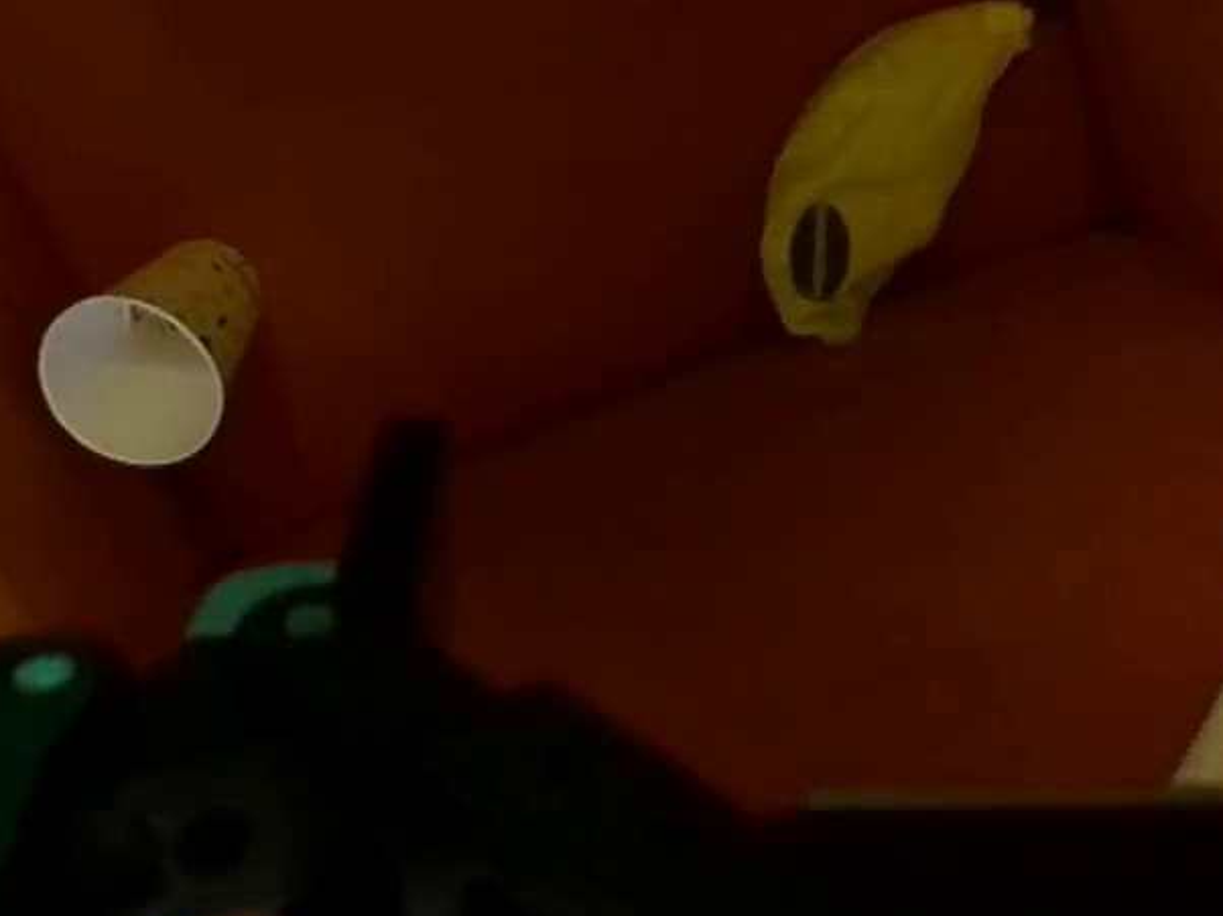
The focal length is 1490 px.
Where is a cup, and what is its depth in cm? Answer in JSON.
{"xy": [139, 352], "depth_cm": 71.3}
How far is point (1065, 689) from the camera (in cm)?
57.3
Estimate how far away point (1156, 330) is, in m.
0.70
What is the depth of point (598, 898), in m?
0.08
